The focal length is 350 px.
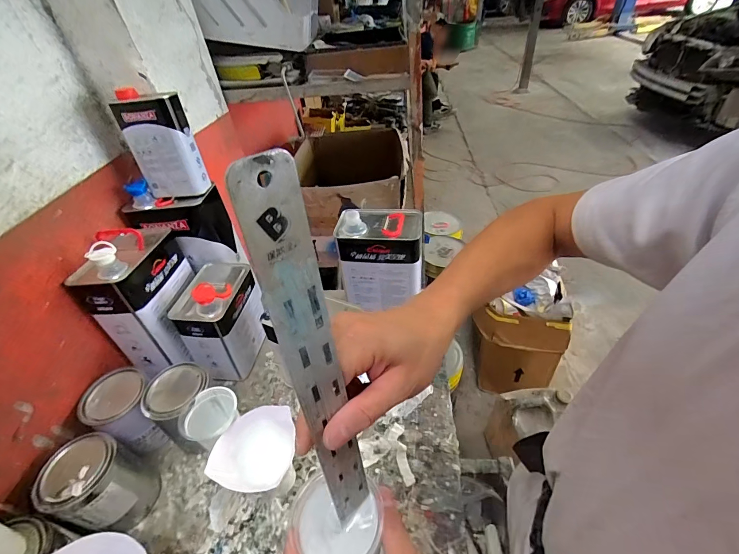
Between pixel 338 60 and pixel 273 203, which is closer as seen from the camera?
pixel 273 203

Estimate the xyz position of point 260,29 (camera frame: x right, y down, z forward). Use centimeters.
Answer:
(-26.6, -60.7, 85.4)

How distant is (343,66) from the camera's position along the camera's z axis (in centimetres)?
98.3

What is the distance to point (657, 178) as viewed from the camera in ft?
0.923

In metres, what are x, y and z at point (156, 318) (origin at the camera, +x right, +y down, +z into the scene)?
(-0.391, 0.076, 0.639)

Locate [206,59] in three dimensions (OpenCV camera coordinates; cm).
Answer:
(-37.4, -50.1, 80.1)

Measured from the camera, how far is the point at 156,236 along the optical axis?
67.2cm

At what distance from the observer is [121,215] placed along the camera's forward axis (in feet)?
2.275

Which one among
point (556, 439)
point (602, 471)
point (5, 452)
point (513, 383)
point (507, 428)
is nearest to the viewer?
point (602, 471)

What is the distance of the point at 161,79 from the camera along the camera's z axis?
65.0 centimetres

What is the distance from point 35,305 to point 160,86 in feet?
1.412

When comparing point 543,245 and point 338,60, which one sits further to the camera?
point 338,60

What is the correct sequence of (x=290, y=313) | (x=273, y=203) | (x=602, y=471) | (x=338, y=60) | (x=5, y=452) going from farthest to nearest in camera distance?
(x=338, y=60) > (x=5, y=452) > (x=602, y=471) > (x=290, y=313) > (x=273, y=203)

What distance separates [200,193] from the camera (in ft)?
2.296

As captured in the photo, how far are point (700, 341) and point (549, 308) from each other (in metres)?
1.168

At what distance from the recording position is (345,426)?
0.220 meters

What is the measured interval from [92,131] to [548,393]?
1.381m

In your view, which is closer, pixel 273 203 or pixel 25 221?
pixel 273 203

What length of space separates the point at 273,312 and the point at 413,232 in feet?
1.752

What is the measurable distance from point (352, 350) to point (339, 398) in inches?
1.32

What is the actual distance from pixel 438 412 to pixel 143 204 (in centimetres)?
70.8

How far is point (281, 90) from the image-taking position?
2.856 feet

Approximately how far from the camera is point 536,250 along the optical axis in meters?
0.351
